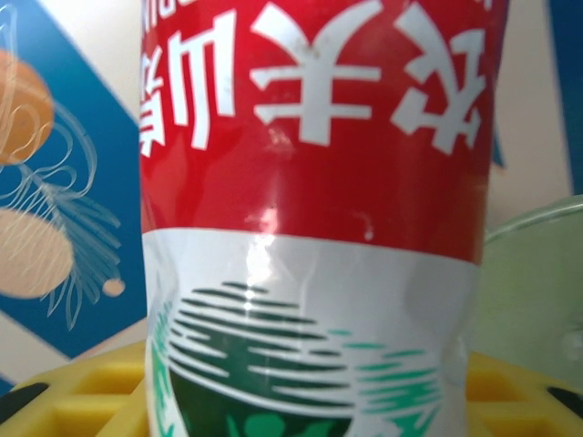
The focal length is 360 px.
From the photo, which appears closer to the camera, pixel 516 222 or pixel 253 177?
pixel 253 177

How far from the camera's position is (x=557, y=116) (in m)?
0.338

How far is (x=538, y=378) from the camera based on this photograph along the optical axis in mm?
65

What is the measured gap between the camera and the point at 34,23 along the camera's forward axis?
0.438 meters

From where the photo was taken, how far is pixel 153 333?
6.4 cm

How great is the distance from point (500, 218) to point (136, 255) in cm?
61.3

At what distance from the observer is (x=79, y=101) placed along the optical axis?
0.486 metres

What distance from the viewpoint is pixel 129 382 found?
0.070 m

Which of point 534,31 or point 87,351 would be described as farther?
point 87,351

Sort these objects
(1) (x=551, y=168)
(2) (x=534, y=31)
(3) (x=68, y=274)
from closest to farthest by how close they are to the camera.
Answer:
(2) (x=534, y=31) < (1) (x=551, y=168) < (3) (x=68, y=274)

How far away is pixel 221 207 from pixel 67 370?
46 mm

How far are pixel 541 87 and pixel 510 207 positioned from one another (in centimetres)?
24.1

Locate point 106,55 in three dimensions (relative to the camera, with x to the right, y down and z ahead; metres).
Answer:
(-0.240, -0.214, 0.464)

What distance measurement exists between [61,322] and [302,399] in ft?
2.472

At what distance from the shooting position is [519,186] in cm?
47.5

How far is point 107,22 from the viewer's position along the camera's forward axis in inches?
17.59

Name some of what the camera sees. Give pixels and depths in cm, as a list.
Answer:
- red-and-white labelled bottle (314,181): 5.4 cm

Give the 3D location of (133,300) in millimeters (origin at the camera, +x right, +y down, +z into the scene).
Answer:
(-287, 151, 654)
